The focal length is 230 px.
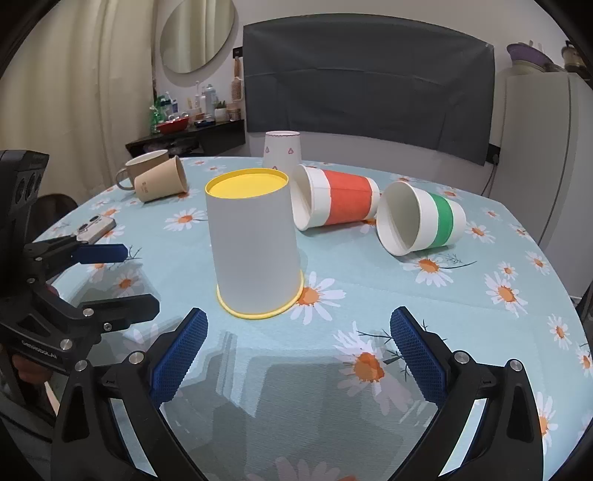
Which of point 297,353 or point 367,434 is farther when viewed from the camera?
point 297,353

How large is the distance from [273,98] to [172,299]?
1.022 m

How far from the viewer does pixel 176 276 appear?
0.193 meters

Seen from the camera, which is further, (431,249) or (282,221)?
(431,249)

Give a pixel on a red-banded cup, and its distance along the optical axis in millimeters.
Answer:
(335,202), 224 millimeters

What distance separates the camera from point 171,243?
0.778ft

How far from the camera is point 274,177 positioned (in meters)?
0.145

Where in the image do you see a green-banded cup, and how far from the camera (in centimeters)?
[421, 218], 17.5 centimeters

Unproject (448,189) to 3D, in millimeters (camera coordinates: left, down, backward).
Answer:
(-331, -123, -402)

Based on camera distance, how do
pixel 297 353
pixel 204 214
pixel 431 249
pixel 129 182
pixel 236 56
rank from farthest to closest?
pixel 236 56, pixel 129 182, pixel 204 214, pixel 431 249, pixel 297 353

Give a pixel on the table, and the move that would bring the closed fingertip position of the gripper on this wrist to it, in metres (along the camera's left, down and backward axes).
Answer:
(371, 296), offset (-0.061, 0.004, -0.047)

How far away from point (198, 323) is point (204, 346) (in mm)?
52

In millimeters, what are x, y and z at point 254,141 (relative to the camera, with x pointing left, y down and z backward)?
(207, -530, -1051)

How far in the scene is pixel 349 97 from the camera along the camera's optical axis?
78.1cm

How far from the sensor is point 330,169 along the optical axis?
0.457 m

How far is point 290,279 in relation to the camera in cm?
16.2

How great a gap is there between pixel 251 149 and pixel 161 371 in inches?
45.94

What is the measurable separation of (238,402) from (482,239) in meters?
0.347

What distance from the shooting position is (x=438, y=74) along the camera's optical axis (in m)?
0.579

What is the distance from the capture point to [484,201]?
1.222 ft
